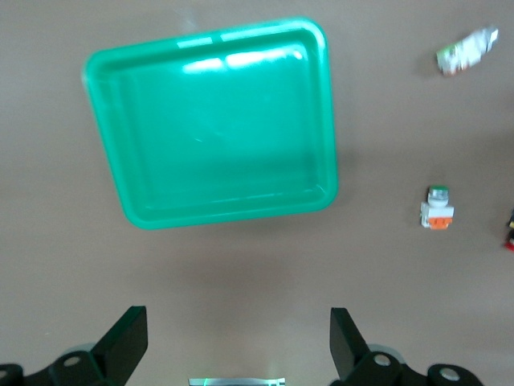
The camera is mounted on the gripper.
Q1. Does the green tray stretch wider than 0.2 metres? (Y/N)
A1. Y

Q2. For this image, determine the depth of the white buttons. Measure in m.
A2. 0.470 metres

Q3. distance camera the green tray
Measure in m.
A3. 0.452 metres

